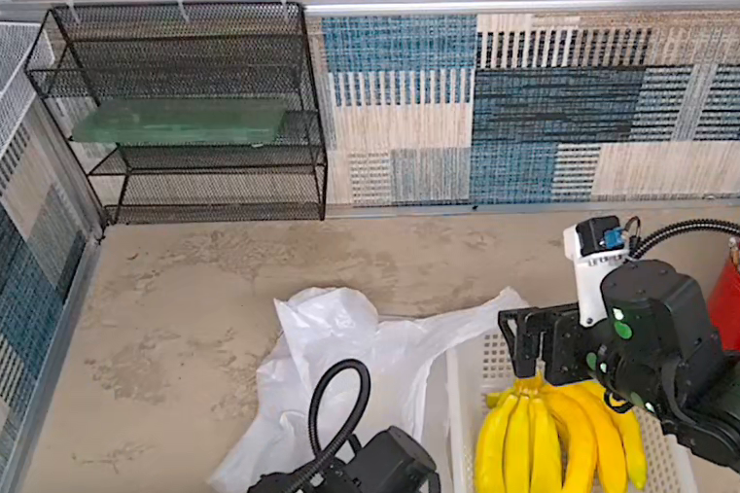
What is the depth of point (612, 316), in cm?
55.1
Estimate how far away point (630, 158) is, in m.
1.213
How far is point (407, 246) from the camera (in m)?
1.196
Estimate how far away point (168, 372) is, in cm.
103.8
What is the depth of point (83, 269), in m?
1.222
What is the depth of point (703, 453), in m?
0.527
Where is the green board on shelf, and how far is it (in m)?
(113, 123), 1.009 m
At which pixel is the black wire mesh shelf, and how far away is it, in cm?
(176, 123), 95.8 cm
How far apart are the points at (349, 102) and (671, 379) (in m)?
0.738
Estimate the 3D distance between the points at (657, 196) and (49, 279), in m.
1.000
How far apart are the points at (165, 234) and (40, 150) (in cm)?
22.1
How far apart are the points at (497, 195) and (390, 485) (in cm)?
72.7
